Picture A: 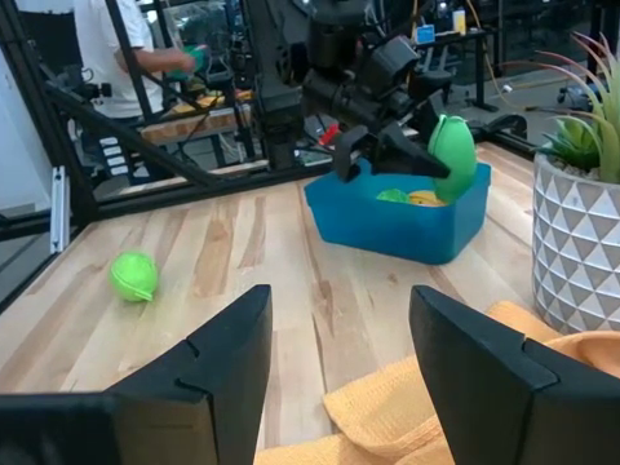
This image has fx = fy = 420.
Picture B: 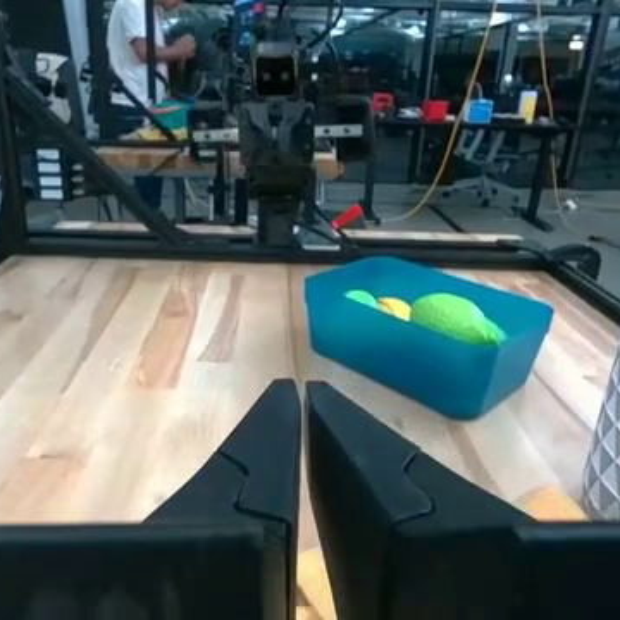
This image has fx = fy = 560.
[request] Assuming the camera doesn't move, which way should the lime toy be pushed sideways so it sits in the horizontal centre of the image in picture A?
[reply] right
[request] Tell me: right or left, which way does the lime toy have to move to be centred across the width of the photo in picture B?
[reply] left
